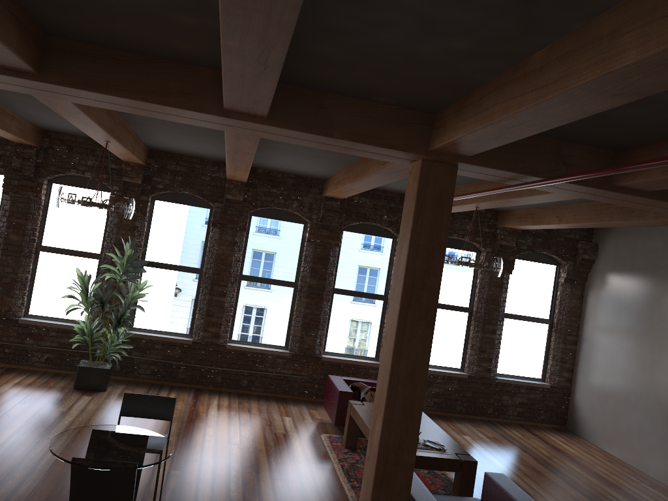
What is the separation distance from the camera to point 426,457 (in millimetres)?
5391

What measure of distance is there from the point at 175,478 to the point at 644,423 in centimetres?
632

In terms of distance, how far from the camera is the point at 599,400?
895 cm

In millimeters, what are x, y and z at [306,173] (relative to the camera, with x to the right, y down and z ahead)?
(-408, -745, 8513)

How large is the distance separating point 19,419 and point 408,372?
4.52 m

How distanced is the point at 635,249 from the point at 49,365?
876 centimetres

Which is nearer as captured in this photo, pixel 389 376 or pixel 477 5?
pixel 477 5

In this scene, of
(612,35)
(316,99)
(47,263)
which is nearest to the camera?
(612,35)

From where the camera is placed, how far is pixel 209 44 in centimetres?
341

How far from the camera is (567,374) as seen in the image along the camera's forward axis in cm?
966

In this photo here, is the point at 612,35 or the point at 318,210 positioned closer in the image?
the point at 612,35

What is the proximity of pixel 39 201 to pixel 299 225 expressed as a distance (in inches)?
150

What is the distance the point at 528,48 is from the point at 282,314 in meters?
6.88

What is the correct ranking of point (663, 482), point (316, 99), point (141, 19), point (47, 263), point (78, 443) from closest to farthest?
point (141, 19), point (78, 443), point (316, 99), point (663, 482), point (47, 263)

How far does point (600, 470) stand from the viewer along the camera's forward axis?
25.0ft

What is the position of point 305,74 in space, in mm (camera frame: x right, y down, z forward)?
(-182, -955, 3700)

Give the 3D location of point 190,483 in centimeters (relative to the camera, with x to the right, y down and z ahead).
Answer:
(-132, 238, 531)

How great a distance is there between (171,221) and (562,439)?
6.88 meters

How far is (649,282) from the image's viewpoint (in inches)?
327

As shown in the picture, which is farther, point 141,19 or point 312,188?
point 312,188

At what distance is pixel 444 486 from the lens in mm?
6143

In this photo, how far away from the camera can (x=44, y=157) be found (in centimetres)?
824

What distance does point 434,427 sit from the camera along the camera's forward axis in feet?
21.1
